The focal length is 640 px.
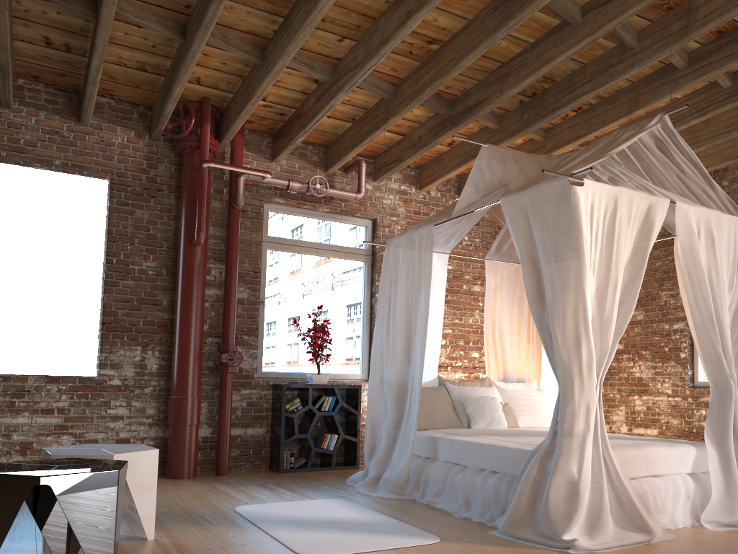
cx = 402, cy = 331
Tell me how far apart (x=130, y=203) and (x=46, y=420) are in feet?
6.63

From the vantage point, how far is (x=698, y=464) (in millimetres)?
4333

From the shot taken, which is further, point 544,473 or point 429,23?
point 429,23

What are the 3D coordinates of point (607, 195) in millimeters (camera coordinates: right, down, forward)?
(1243, -823, 3825)

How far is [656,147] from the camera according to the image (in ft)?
14.5

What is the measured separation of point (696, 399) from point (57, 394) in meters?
6.23

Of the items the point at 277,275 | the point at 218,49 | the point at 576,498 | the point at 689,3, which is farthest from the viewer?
the point at 277,275

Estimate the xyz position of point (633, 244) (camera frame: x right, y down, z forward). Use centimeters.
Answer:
(146, -55, 399)

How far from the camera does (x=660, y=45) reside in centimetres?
457

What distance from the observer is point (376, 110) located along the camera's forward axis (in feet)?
19.1

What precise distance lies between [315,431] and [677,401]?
395cm

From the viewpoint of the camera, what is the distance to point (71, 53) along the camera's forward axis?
4999 millimetres

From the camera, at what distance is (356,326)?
6.96m

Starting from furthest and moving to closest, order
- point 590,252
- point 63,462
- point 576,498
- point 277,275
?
point 277,275 > point 590,252 > point 576,498 > point 63,462

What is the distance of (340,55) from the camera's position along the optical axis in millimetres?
5042

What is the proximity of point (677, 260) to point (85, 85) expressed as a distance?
16.3 ft

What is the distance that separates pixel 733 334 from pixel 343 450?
3885mm

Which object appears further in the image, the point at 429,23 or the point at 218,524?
the point at 429,23

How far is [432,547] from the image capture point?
3412mm

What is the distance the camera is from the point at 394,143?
22.0ft

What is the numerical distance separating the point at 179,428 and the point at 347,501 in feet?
6.13

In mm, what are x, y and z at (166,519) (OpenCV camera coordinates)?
(-1452, 1169, 3962)

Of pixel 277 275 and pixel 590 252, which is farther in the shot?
pixel 277 275
